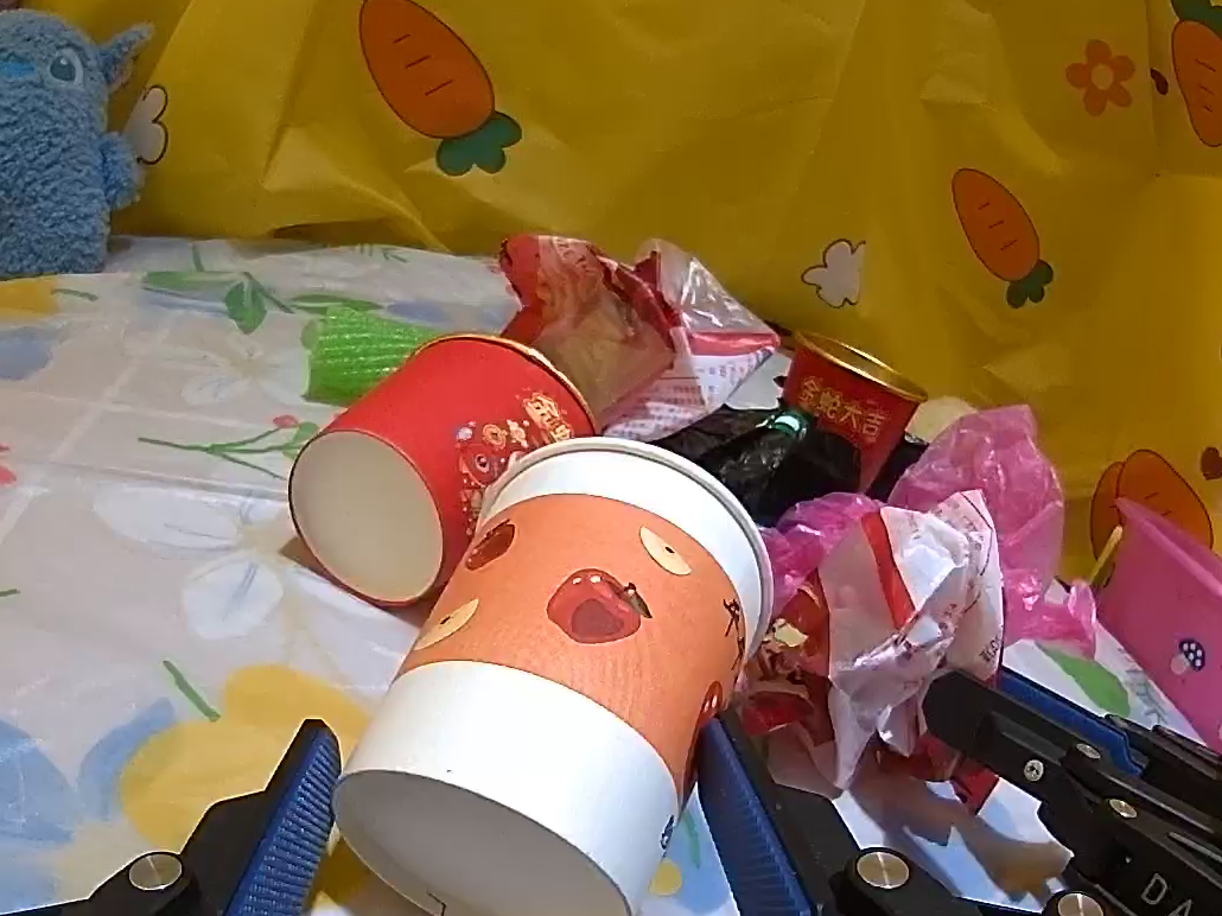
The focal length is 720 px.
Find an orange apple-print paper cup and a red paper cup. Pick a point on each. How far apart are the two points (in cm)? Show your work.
Orange apple-print paper cup: pixel (578, 676), depth: about 10.5 cm
Red paper cup: pixel (436, 498), depth: about 17.8 cm
Difference in the image plane: about 4.3 cm
Depth difference = 17.8 - 10.5 = 7.3 cm
Distance = sqrt(difference in the image plane^2 + depth difference^2) = sqrt(4.3^2 + 7.3^2) = 8.5 cm
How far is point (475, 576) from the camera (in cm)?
12.6
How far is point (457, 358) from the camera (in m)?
0.225
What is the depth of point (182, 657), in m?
0.166
